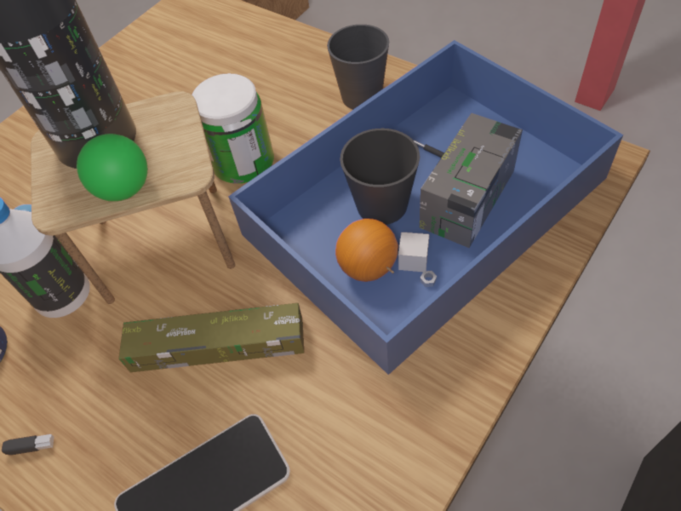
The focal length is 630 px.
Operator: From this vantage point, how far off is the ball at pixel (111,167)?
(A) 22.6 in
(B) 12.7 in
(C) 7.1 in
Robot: A
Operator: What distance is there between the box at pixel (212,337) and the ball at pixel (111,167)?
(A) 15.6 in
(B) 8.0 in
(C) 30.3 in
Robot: B
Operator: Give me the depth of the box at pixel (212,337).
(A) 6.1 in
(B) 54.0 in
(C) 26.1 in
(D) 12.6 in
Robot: C
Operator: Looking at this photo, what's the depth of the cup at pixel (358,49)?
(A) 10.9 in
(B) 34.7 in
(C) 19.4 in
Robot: B
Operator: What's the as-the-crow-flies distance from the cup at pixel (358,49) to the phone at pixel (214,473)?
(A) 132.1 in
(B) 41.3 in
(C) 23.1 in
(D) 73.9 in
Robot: C
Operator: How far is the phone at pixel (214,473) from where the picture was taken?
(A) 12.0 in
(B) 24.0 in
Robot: B
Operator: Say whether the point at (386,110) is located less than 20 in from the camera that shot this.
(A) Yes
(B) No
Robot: B
